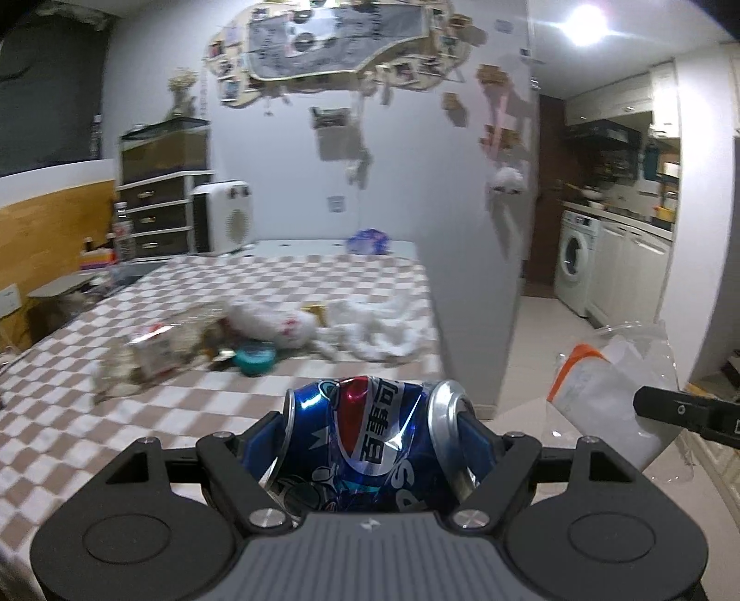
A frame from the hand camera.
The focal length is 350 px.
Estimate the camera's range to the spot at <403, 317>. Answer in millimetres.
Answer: 477 mm
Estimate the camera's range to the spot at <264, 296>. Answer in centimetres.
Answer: 65.1 cm
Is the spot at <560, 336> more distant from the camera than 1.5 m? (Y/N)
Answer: Y
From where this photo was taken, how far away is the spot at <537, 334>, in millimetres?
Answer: 2207 mm
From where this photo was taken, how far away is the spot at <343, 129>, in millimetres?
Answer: 1003 mm
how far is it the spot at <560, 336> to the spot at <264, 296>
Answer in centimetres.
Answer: 216.9 cm
